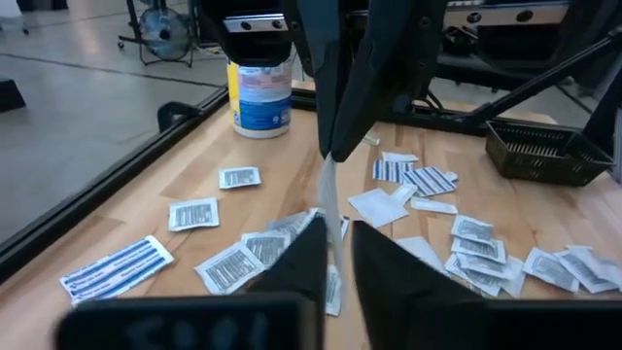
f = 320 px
Prompt: If I'm looking through this camera, how far away is pixel (542,122)? Answer in millimetres.
Response: 653 millimeters

Prompt: Determine whether pixel (423,238) or pixel (295,134) is closer to the camera.
Response: pixel (423,238)

Prompt: Is pixel (511,148) at a shallower depth than pixel (81,143)? Return a boolean.
Response: true

